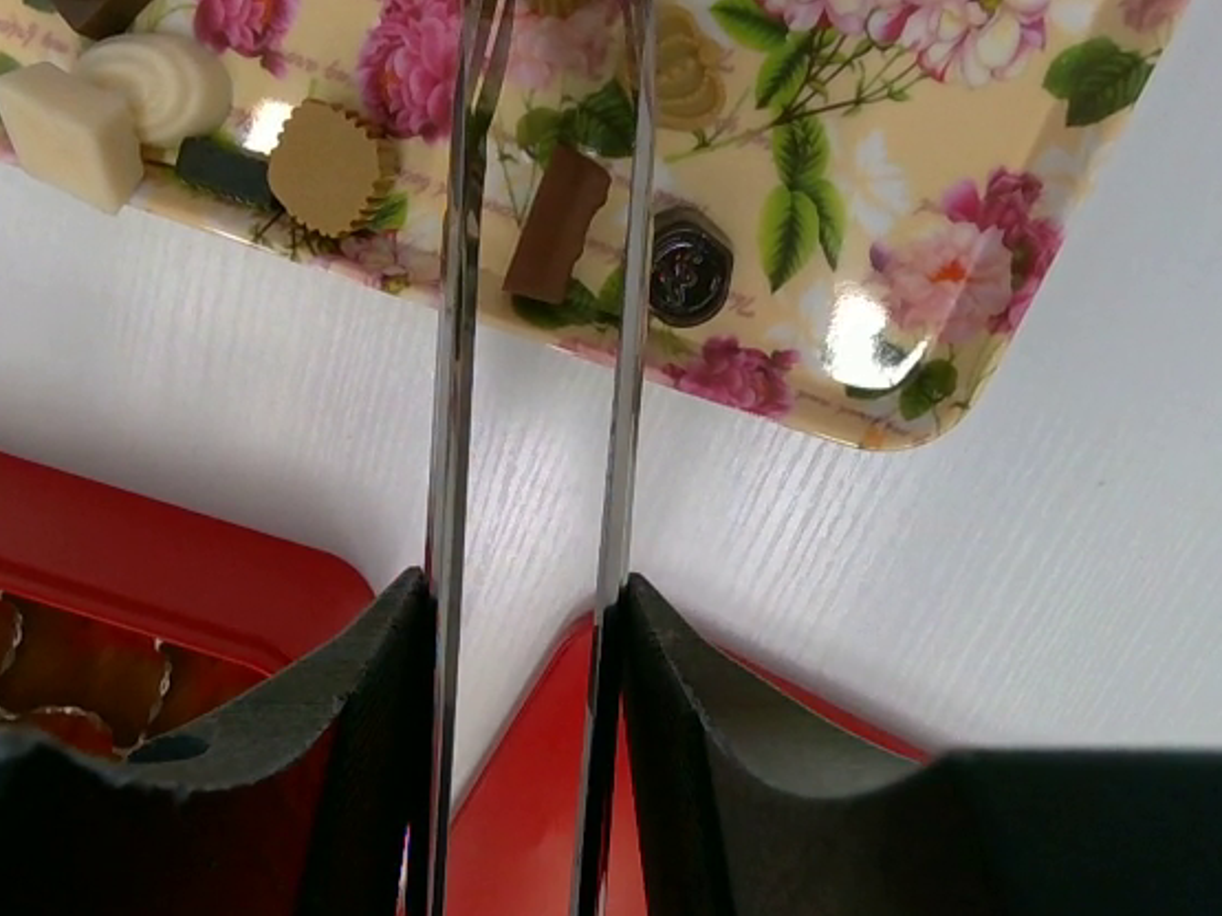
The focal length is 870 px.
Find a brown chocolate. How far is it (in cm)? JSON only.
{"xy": [571, 192], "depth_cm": 20.1}
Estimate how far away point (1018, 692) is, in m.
0.255
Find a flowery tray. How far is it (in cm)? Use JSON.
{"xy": [895, 122], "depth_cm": 20.4}
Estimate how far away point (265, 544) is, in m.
0.253
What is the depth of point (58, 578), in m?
0.211
